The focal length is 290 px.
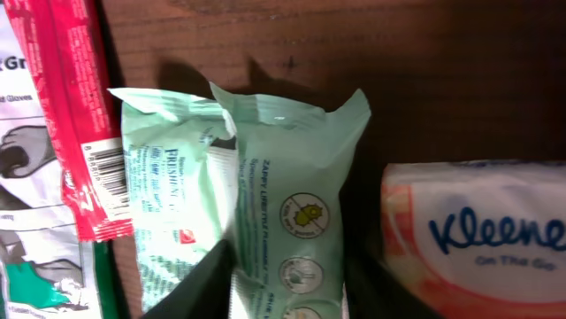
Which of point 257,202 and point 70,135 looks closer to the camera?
point 257,202

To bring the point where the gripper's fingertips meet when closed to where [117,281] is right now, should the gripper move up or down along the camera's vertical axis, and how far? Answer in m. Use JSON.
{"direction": "down", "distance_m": 0.023}

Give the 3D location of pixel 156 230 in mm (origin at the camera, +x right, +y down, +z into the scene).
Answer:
(-38, 22, 88)

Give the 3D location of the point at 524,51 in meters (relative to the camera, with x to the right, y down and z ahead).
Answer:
(0.065, -0.028, 0.076)

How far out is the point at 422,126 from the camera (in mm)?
86

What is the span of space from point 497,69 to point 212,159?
8.2 centimetres

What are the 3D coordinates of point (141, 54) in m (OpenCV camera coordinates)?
(-0.053, -0.040, 0.109)

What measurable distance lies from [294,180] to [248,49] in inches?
2.02

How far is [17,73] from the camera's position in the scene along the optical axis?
11.5 centimetres

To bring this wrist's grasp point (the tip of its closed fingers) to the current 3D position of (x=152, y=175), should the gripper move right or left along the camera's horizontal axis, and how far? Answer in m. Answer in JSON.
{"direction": "left", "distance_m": 0.039}

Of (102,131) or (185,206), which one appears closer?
(185,206)

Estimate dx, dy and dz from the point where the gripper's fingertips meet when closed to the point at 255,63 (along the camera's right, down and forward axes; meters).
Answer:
(-0.008, -0.067, 0.002)

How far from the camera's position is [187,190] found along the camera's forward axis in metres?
0.081

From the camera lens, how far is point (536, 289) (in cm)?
5.7

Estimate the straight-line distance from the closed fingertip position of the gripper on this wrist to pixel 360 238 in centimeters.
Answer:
2.8

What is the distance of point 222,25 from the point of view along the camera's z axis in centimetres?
9.8

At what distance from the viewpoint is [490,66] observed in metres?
0.078

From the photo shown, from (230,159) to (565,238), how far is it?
0.237 feet

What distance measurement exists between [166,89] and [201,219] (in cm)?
5.6

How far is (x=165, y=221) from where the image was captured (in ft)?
0.283

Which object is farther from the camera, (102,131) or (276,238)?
(102,131)

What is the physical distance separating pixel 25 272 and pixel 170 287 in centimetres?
9.0

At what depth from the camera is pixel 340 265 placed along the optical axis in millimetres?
77

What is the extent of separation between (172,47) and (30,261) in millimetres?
113

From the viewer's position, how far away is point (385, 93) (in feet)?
0.286
